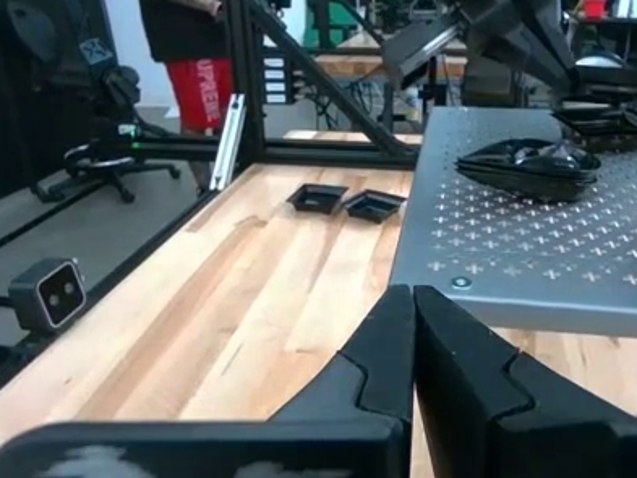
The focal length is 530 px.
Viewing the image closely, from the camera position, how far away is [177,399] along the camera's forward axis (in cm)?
37.9

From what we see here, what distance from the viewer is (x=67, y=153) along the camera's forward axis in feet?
9.928

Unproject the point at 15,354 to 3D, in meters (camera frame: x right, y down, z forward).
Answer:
(-0.233, 0.089, 0.435)

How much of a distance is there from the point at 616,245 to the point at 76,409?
1.153 feet

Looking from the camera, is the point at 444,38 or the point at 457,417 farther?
the point at 444,38

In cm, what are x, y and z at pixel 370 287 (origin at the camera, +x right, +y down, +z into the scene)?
(4.9, 4.5, 48.9)

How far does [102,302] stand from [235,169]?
1.111 ft

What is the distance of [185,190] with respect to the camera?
9.223 feet

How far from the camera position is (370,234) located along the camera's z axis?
0.585 m

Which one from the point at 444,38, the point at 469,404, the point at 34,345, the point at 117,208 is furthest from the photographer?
the point at 117,208

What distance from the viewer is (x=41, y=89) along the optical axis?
2729mm

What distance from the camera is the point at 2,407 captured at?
1.262 feet

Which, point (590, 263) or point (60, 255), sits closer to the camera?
point (590, 263)

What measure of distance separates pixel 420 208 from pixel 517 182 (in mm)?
51

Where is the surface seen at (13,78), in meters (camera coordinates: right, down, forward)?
(-1.456, -0.775, 2.672)

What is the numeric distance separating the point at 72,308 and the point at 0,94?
263.0cm

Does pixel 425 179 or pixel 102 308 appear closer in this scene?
pixel 425 179

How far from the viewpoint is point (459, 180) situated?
29.6 centimetres

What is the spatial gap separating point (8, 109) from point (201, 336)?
2733mm

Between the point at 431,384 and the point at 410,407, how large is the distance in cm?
2.7

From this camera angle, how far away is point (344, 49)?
182.1 centimetres

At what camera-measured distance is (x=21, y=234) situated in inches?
96.88

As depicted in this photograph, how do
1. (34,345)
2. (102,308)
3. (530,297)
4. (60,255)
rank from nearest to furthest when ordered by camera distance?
(530,297)
(34,345)
(102,308)
(60,255)
